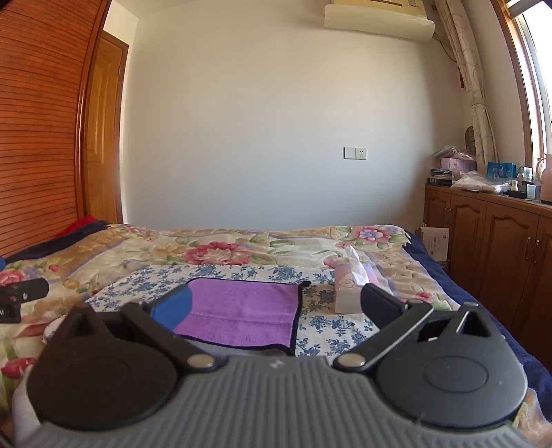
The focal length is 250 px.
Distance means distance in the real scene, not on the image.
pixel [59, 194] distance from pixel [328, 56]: 191 centimeters.
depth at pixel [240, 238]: 105 centimeters.
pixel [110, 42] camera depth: 137 centimeters.
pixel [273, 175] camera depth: 181 centimeters.
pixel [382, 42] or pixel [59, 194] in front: Pixel [59, 194].
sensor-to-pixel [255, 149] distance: 178 centimeters.
